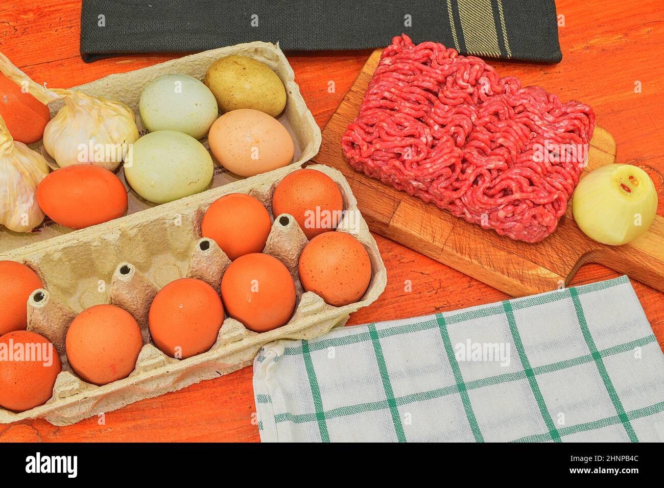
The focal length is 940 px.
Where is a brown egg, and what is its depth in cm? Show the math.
Pixel: (81, 196)
Endpoints: (37, 195), (126, 196)
Span in the image = √((126 − 37)² + (196 − 195)²) = 89 px
Physical span ≈ 5.5 cm
Depth = focal length × physical span / span in the image = 940 × 5.5 / 89 = 58.1 cm
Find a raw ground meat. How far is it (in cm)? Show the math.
Pixel: (469, 139)
Endpoints: (365, 95), (576, 183)
Span in the image = √((576 − 365)² + (183 − 95)²) = 229 px
Physical span ≈ 15.4 cm
Depth = focal length × physical span / span in the image = 940 × 15.4 / 229 = 63.2 cm
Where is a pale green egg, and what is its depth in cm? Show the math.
Pixel: (168, 167)
Endpoints: (124, 167), (214, 165)
Span in the image = √((214 − 124)² + (167 − 165)²) = 90 px
Physical span ≈ 5.7 cm
Depth = focal length × physical span / span in the image = 940 × 5.7 / 90 = 59.5 cm
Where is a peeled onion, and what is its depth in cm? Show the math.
Pixel: (615, 203)
Endpoints: (576, 220), (654, 187)
Span in the image = √((654 − 576)² + (220 − 187)²) = 85 px
Physical span ≈ 5.6 cm
Depth = focal length × physical span / span in the image = 940 × 5.6 / 85 = 61.9 cm
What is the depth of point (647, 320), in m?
0.62
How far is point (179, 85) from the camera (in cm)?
61.4
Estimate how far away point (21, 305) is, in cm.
56.1
